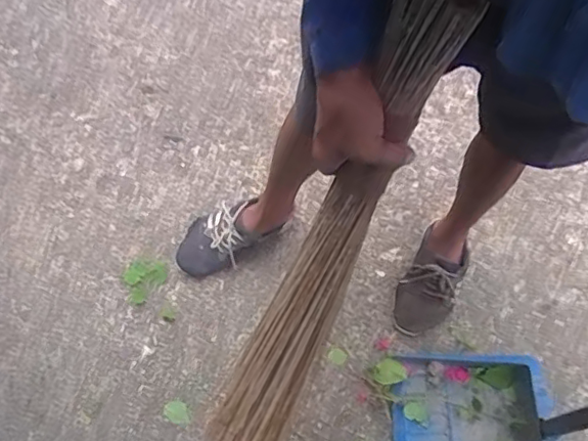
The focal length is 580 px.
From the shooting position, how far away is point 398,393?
1073mm

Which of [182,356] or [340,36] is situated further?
[182,356]

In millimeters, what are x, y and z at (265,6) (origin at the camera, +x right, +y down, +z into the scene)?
(-74, -521, 1464)

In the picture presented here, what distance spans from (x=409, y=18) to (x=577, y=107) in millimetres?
207

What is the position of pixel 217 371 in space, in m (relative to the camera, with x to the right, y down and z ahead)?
(-0.149, 0.292, 1.095)

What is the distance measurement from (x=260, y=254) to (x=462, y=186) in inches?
16.33

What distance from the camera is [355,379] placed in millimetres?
1108

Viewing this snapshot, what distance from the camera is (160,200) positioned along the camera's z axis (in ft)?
4.042

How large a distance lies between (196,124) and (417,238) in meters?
0.546

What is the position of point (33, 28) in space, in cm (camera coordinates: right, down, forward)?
(-65.7, -48.2, 144.5)

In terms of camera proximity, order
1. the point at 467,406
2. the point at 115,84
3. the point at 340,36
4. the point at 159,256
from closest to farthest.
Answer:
1. the point at 340,36
2. the point at 467,406
3. the point at 159,256
4. the point at 115,84

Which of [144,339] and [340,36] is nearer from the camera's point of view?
[340,36]

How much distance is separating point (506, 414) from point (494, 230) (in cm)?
37.9

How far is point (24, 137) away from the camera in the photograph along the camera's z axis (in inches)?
50.97

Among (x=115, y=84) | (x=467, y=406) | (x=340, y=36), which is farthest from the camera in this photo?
(x=115, y=84)

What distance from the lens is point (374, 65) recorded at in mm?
509

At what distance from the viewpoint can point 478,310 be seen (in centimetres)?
116.8

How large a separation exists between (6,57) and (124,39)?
0.954 feet

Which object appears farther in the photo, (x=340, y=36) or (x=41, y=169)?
(x=41, y=169)

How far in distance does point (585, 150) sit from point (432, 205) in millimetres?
478

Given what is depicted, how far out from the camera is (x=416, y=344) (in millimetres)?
1140

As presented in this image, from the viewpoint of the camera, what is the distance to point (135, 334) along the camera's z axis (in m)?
1.109

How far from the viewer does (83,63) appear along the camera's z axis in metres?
1.391
